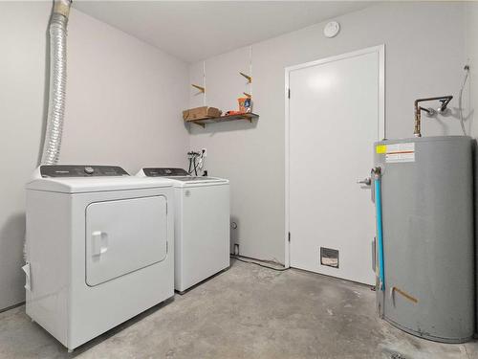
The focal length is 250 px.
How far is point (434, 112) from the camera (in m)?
1.80
